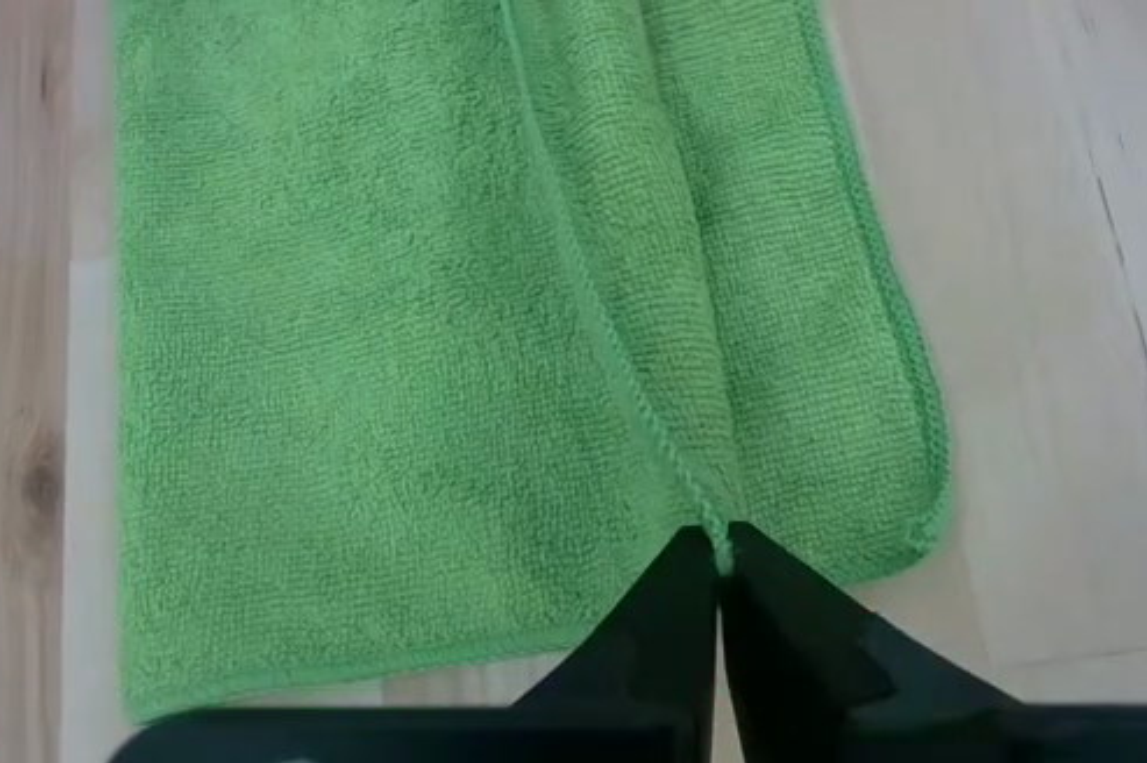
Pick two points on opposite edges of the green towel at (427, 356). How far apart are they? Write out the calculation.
True size ~ 20.5 cm
Edge pixels: (122, 359), (924, 353)
Apparent size = sqrt((924 - 122)**2 + (359 - 353)**2) = 802 px
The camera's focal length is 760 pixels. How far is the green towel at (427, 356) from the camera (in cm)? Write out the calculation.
Distance from the camera = focal length * true size / apparent size = 760 * 20.5 / 802 = 19.4 cm
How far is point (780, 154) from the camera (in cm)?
18.3
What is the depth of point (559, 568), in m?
0.169
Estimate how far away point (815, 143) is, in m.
0.182
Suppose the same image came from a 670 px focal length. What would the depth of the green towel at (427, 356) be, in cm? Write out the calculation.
Distance from the camera = focal length * true size / apparent size = 670 * 20.5 / 802 = 17.1 cm
